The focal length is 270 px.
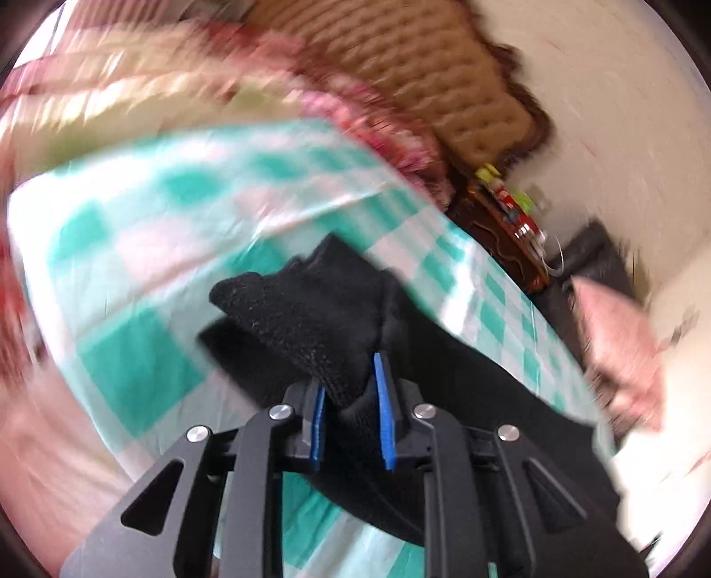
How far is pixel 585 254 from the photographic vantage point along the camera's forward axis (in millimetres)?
979

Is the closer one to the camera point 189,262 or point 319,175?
point 189,262

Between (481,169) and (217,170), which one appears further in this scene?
(481,169)

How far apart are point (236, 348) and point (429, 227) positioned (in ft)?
1.334

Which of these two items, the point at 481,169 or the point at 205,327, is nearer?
the point at 205,327

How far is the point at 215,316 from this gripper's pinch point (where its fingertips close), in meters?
0.099

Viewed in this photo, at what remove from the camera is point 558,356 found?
49.9cm

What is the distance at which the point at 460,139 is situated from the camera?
1.130 meters

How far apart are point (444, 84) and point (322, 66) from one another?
587mm

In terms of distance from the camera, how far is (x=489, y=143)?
1075 millimetres

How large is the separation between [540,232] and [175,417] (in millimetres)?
1450

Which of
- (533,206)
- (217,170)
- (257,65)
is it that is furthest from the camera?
(533,206)

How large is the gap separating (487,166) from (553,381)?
107.6cm

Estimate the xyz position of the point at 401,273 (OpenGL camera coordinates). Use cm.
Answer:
(5.4, 2.2, -32.2)

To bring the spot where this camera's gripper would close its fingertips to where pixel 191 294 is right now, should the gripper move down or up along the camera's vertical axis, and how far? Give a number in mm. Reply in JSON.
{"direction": "up", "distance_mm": 33}

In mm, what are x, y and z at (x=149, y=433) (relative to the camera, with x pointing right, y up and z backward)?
(-109, -75, -102)

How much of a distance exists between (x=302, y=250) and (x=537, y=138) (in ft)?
4.452

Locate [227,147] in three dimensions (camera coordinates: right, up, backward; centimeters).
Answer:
(-15.2, 17.3, -27.2)

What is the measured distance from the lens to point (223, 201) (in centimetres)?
22.1

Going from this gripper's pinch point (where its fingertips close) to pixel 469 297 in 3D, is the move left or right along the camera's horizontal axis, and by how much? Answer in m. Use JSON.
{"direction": "right", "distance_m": 0.171}

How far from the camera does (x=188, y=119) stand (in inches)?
11.70

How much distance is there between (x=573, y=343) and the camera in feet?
2.396

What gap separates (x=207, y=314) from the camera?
0.530 feet

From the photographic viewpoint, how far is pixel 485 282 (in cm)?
45.7

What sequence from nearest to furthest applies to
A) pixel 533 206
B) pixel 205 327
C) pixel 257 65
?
pixel 205 327
pixel 257 65
pixel 533 206

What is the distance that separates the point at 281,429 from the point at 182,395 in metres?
0.094

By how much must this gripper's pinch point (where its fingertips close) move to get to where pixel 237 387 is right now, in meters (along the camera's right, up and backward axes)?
(-0.070, -0.022, -0.017)
